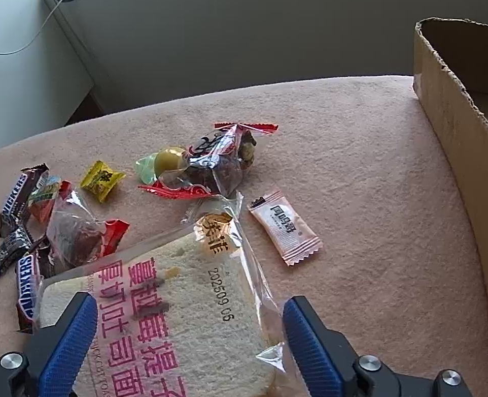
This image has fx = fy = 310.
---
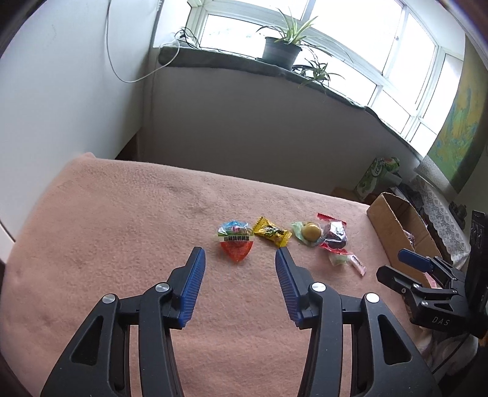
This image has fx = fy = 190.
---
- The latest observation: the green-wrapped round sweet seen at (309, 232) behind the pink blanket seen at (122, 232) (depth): 6.6 centimetres
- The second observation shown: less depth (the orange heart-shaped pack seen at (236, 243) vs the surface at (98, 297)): the surface at (98, 297)
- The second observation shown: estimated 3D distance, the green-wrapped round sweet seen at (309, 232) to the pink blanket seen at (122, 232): 24.4 centimetres
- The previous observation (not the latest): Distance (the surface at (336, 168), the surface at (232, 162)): 6.6 centimetres
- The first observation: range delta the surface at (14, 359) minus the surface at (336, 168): -13.5 centimetres
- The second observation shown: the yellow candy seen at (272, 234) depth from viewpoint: 23.6 centimetres
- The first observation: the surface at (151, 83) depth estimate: 74.1 centimetres
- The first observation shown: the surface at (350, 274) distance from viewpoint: 14.7 centimetres
